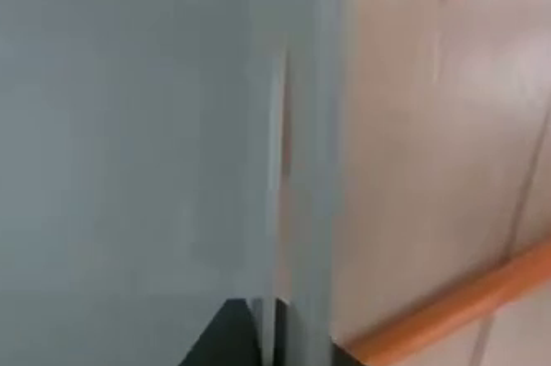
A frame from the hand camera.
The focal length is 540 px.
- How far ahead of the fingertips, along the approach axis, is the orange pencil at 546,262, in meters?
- 0.008 meters
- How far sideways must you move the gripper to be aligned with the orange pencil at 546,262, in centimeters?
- right by 6.4 centimeters
